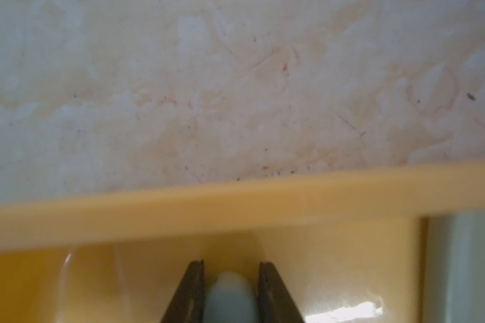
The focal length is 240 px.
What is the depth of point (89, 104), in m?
0.091
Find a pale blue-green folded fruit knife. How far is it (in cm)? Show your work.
Position in the image: (231, 307)
Opposite edges: (205, 303), (256, 303)
Size in the image = 256 - 205 = 51 px
Real size ≈ 1.7 cm
Distance from the camera = focal length * real size / size in the image = 240 * 1.7 / 51 = 8.0 cm
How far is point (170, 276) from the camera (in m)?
0.087
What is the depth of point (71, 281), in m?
0.089
